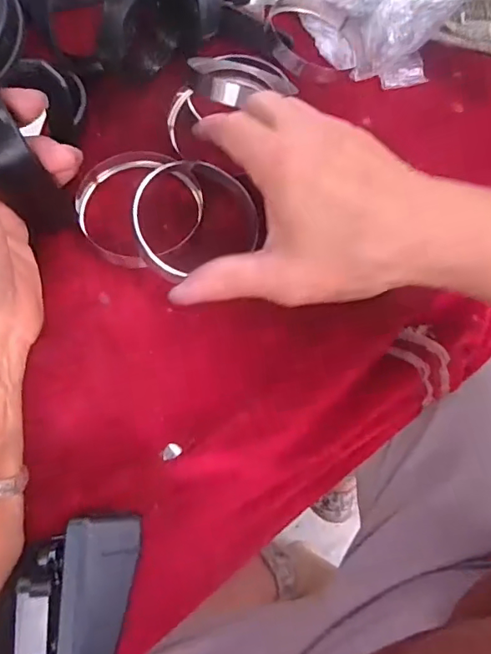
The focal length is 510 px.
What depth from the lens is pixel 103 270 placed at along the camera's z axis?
285 millimetres

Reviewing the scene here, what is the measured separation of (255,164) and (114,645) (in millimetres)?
196

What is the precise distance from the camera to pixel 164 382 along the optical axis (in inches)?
10.61

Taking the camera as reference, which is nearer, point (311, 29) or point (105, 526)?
point (105, 526)

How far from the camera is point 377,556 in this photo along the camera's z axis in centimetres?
38.0

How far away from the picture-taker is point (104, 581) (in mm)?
209

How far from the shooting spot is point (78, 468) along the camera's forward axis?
25.6cm

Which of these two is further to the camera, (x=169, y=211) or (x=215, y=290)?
(x=169, y=211)

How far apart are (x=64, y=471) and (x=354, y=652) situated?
0.656 feet

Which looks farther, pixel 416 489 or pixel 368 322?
pixel 416 489

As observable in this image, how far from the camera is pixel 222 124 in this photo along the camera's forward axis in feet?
0.786

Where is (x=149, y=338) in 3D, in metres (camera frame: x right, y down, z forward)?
(-0.052, 0.004, 0.274)

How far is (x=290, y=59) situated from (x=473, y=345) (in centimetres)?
23.1

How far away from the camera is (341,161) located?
21.6cm

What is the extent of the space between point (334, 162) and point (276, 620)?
31.4cm

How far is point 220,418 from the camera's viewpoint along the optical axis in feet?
0.866

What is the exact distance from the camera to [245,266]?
0.234 metres

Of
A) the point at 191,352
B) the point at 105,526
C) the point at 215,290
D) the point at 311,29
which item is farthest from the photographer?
the point at 311,29

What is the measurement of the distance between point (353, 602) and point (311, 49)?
380mm

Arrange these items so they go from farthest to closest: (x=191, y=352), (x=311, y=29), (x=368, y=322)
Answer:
1. (x=311, y=29)
2. (x=368, y=322)
3. (x=191, y=352)

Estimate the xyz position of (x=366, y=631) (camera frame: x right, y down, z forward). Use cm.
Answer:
(7.1, 17.8, 34.6)

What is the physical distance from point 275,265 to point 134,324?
0.090 m

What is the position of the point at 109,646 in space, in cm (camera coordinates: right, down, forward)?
(-5.0, 11.3, 20.6)
